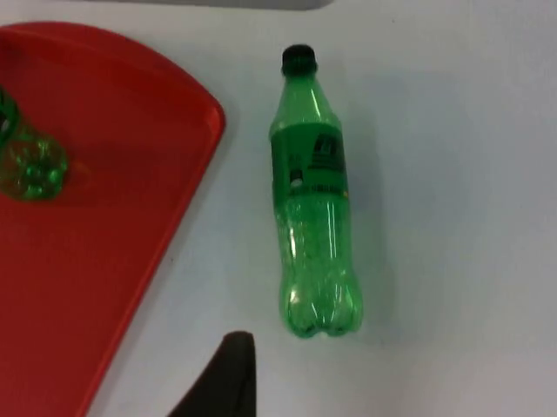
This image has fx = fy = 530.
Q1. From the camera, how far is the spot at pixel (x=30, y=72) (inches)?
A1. 20.2 inches

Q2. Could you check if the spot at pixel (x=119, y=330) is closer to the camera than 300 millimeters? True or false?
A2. False

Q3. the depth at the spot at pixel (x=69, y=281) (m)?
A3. 0.441 meters

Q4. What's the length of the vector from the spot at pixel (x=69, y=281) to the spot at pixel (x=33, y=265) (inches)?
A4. 1.4 inches

